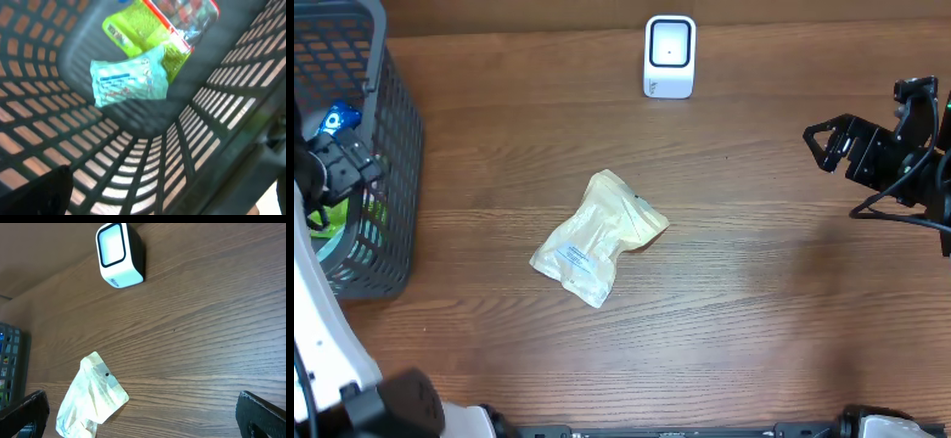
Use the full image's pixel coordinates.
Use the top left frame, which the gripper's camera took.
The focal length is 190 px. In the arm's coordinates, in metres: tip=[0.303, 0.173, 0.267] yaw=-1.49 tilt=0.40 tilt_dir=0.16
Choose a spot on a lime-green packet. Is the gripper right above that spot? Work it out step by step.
Lime-green packet: at (136, 29)
Going straight down, the gripper lands at: (175, 119)
Error right in the image ~ -0.065 m
Error up in the image ~ 0.148 m
Image right, in the arm's axes = (cos(yaw), sin(yaw)) = (cos(-1.49), sin(-1.49)) = (0.081, -0.997)
Image up, in the arm's axes = (-sin(yaw), cos(yaw)) = (0.997, 0.081)
Move = error right * image right + error up * image up = -0.065 * (0.081, -0.997) + 0.148 * (0.997, 0.081) = (0.142, 0.077) m
Target = tip + move = (0.303, 0.173) + (0.142, 0.077) = (0.445, 0.250) m
Length of the move = sqrt(0.142**2 + 0.077**2) = 0.162 m
Lined up (within 0.02 m)? 0.162 >= 0.02, so no
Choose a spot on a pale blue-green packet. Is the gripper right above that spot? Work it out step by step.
Pale blue-green packet: at (129, 80)
Going straight down, the gripper lands at: (175, 119)
Error right in the image ~ -0.074 m
Error up in the image ~ 0.063 m
Image right, in the arm's axes = (cos(yaw), sin(yaw)) = (cos(-1.49), sin(-1.49)) = (0.081, -0.997)
Image up, in the arm's axes = (-sin(yaw), cos(yaw)) = (0.997, 0.081)
Move = error right * image right + error up * image up = -0.074 * (0.081, -0.997) + 0.063 * (0.997, 0.081) = (0.057, 0.079) m
Target = tip + move = (0.303, 0.173) + (0.057, 0.079) = (0.360, 0.252) m
Length of the move = sqrt(0.057**2 + 0.079**2) = 0.097 m
Lined up (within 0.02 m)? 0.097 >= 0.02, so no
